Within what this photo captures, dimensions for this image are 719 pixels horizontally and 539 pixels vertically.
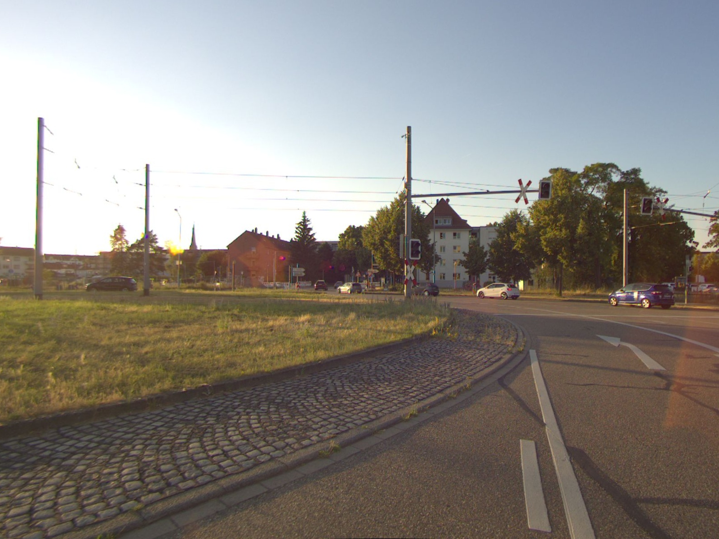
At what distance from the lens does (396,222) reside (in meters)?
52.0

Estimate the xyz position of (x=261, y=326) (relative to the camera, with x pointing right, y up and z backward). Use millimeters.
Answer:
(-2135, -1212, -9884)

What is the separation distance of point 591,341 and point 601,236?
37.1 m

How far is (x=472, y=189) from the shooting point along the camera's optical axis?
22743mm

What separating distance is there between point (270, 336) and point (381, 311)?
550 cm

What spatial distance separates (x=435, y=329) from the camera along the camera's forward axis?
10.2 m

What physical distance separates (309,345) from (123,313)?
6.48m

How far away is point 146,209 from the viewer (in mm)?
31292

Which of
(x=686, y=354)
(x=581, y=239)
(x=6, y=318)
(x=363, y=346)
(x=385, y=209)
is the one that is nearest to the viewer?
(x=363, y=346)

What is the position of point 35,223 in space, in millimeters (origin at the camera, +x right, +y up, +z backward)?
(-15466, 2093, -22172)

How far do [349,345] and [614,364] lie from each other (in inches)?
175

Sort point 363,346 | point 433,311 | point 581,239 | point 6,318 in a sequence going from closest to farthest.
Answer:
point 363,346
point 6,318
point 433,311
point 581,239

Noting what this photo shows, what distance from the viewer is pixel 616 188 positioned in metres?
41.4

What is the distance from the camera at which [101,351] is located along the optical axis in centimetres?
679

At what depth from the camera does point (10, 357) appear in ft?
20.6

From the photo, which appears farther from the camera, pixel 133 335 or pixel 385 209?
pixel 385 209

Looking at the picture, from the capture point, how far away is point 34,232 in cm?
2220

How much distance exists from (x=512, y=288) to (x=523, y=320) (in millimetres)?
25577

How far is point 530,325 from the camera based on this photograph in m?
12.5

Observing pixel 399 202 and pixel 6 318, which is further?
pixel 399 202

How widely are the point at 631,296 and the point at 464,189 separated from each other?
14696 mm

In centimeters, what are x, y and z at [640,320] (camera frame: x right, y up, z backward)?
(964, -169, -1459)

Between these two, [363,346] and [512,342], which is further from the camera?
[512,342]
